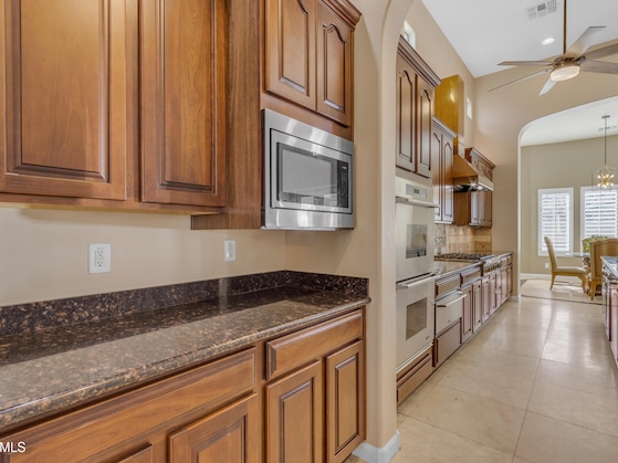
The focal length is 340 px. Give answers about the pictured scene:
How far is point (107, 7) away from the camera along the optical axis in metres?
1.15

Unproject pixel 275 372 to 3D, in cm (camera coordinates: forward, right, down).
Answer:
(133, -13, 56)

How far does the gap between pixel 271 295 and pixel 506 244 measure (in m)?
5.30

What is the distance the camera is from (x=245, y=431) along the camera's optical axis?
47.8 inches

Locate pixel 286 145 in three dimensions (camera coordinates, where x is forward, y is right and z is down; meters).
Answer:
(1.52, -0.10, -0.39)

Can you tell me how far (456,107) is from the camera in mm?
4849

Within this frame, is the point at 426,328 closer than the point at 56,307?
No

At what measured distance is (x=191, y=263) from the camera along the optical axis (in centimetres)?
172

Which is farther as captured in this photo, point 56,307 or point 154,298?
point 154,298

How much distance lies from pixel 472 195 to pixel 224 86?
4339 millimetres

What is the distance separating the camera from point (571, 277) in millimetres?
8128

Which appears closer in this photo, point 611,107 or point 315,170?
point 315,170

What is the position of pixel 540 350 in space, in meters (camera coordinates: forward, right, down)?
(3.58, 2.39, 1.24)

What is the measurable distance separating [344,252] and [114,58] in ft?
4.53

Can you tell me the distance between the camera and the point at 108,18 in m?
1.16

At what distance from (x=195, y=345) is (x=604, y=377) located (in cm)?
354

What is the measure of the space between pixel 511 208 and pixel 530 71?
2193 millimetres

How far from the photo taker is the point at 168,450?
98 centimetres

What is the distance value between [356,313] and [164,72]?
1426 millimetres

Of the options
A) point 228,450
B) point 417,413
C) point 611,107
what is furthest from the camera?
point 611,107

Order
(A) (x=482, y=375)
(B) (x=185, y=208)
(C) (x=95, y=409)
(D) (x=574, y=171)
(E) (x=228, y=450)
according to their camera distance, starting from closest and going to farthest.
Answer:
(C) (x=95, y=409) < (E) (x=228, y=450) < (B) (x=185, y=208) < (A) (x=482, y=375) < (D) (x=574, y=171)

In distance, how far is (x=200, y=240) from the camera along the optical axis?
176cm

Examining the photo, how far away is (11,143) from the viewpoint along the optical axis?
95 centimetres
